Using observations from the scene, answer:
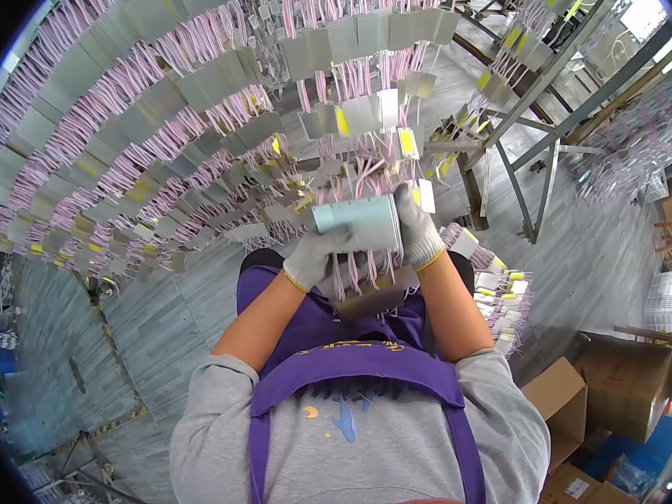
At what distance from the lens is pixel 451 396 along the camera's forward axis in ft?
0.723

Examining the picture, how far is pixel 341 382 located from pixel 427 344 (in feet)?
0.975

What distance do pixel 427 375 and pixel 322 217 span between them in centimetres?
26.4

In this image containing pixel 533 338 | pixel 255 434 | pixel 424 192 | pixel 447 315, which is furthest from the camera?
pixel 533 338

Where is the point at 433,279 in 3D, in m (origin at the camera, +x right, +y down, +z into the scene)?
(0.155, 0.044, 0.390)

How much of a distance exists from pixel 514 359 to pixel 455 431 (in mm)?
959

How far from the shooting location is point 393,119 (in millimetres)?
431

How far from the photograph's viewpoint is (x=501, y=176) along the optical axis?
0.953 metres

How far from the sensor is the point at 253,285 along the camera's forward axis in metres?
0.587

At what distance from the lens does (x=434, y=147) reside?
2.191 ft

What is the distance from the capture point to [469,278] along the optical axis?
0.587m

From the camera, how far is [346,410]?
224 mm

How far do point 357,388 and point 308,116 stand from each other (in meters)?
0.418

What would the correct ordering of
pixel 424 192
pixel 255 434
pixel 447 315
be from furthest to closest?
1. pixel 424 192
2. pixel 447 315
3. pixel 255 434

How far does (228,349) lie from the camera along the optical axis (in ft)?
1.152

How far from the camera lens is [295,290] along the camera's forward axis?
1.320 feet

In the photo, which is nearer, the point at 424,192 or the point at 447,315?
the point at 447,315

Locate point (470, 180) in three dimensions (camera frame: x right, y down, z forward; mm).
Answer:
(497, -271, 845)

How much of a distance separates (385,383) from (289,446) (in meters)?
0.129

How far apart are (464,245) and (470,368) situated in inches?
23.65

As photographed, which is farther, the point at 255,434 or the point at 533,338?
the point at 533,338

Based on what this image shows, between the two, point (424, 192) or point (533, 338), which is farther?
point (533, 338)

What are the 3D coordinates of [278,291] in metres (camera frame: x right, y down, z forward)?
(-0.089, 0.061, 0.389)
